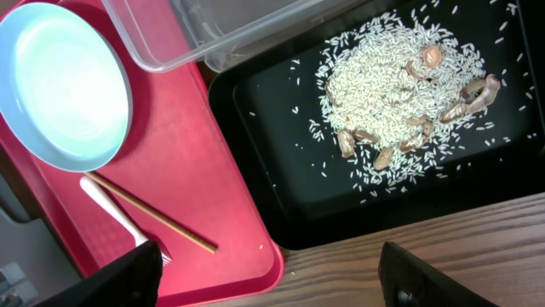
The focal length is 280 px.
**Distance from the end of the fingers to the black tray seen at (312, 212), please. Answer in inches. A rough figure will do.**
Distance from the claw tips to the black tray is estimated at 8 inches.

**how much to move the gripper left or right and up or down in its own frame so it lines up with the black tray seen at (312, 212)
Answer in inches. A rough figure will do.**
In the gripper's frame, pointing the fingers straight at the black tray seen at (312, 212) calls for a shift of 2 inches right and 4 inches down.

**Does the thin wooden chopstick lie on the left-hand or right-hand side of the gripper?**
In this image, the thin wooden chopstick sits on the gripper's left.

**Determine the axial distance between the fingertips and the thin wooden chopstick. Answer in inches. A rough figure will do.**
The gripper's remaining advance to be level with the thin wooden chopstick is 9 inches.

